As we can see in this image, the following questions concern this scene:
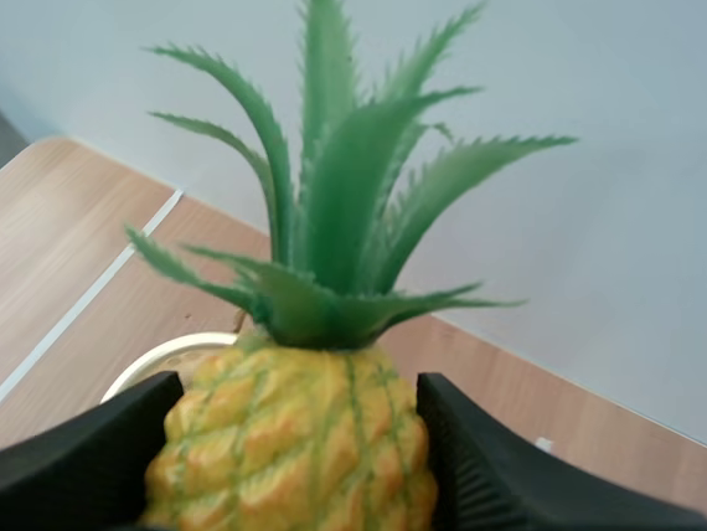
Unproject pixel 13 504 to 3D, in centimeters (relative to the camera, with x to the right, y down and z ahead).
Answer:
(-4.6, 3.3, 6.5)

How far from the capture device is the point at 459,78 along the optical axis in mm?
232

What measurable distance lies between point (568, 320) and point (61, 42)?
48.9 centimetres

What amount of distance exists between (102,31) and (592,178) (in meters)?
0.37

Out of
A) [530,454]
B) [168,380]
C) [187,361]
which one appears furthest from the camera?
[187,361]

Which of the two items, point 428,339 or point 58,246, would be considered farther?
point 58,246

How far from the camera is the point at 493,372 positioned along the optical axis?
17.03 inches

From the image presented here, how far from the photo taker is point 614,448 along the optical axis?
397mm

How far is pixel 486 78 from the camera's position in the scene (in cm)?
22.4

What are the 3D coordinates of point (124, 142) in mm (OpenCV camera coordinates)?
(-257, -139, 537)

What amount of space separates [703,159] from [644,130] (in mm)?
27

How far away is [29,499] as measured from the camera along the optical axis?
0.07 m

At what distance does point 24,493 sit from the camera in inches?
2.64

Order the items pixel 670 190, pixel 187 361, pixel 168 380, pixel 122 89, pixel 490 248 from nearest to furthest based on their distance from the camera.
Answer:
pixel 168 380 < pixel 670 190 < pixel 490 248 < pixel 187 361 < pixel 122 89

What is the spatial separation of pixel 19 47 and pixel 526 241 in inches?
20.20

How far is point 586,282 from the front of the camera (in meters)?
0.32

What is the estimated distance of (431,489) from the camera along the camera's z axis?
9.6 centimetres

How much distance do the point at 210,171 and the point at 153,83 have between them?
10.4 centimetres

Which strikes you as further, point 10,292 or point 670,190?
point 10,292

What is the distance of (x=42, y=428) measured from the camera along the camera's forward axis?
0.42 m

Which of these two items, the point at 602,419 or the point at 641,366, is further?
the point at 602,419

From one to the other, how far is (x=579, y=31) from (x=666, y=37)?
0.097 feet

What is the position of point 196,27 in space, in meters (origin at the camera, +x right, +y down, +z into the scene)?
(-0.101, -0.153, 0.305)
